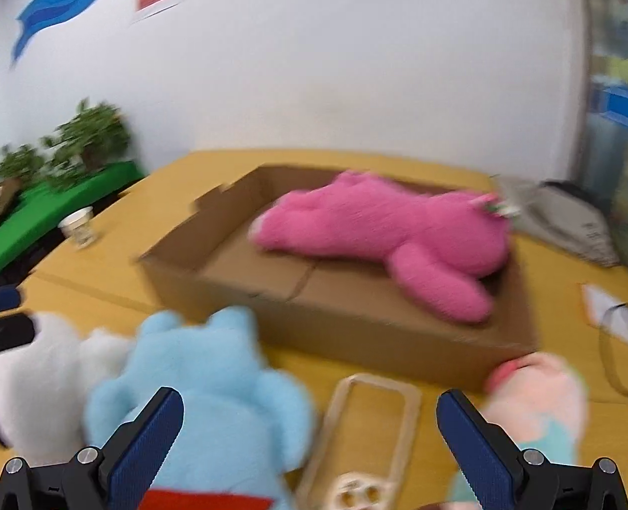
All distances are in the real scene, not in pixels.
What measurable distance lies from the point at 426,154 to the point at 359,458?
2.985 feet

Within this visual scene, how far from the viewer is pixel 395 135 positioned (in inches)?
35.64

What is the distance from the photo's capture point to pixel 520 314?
0.271m

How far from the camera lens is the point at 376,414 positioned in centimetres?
25.4

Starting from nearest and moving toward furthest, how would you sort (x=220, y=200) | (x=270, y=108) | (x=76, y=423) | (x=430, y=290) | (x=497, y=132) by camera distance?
1. (x=76, y=423)
2. (x=430, y=290)
3. (x=220, y=200)
4. (x=497, y=132)
5. (x=270, y=108)

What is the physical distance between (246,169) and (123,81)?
833mm

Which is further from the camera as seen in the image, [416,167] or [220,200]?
[416,167]

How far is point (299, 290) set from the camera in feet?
1.306

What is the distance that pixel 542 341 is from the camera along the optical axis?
311mm

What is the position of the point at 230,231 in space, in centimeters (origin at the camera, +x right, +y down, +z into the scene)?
(-14.5, -4.4, 52.1)

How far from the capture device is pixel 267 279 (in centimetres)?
41.6

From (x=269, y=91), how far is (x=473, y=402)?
1.023 m

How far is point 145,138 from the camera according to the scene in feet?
3.761

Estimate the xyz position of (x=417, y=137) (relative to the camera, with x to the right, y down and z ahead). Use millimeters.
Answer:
(322, -380, 887)

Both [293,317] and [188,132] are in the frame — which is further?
[188,132]

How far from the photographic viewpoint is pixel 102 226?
633 millimetres

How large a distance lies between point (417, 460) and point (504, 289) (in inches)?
9.52

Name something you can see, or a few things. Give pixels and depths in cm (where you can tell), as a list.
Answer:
- paper cup (80, 226): 52.7 cm
- grey bag (559, 220): 51.8 cm
- cardboard box (364, 331): 26.2 cm
- pink plush (389, 235): 37.9 cm
- beige phone case (364, 450): 22.4 cm
- white plush (39, 381)
